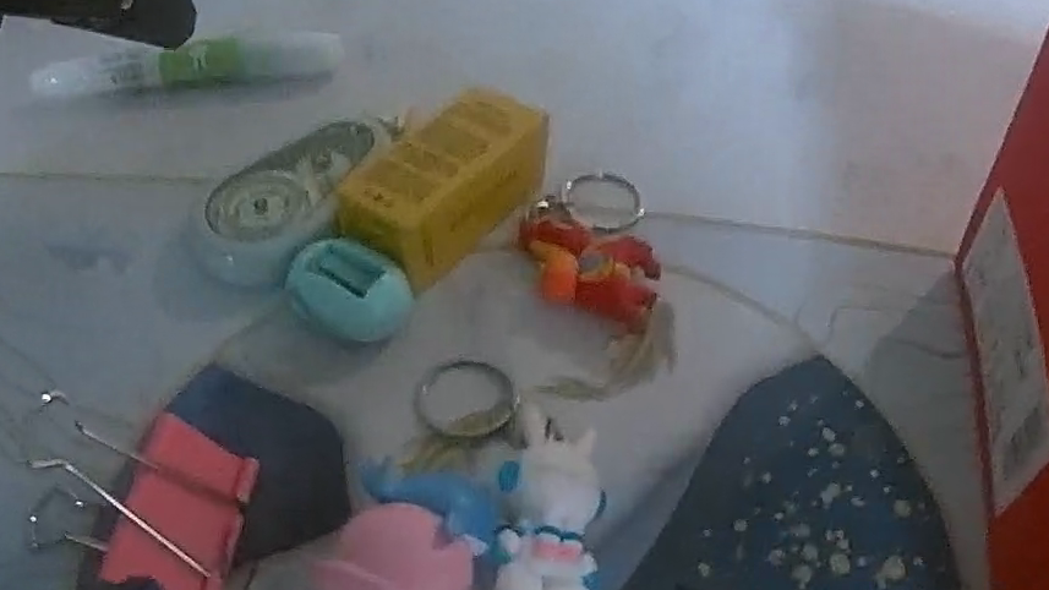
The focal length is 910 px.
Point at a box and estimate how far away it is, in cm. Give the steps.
Pixel: (427, 197)
Endpoints: (409, 132), (490, 231)
Apparent size = √((490 - 409)² + (231 - 132)²) = 128 px
Real size ≈ 4.2 cm
Depth = focal length × real size / apparent size = 910 × 4.2 / 128 = 29.9 cm
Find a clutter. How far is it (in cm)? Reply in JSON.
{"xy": [550, 485], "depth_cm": 22.9}
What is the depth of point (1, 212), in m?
0.337
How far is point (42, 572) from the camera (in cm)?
24.2
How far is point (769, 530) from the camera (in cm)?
23.5
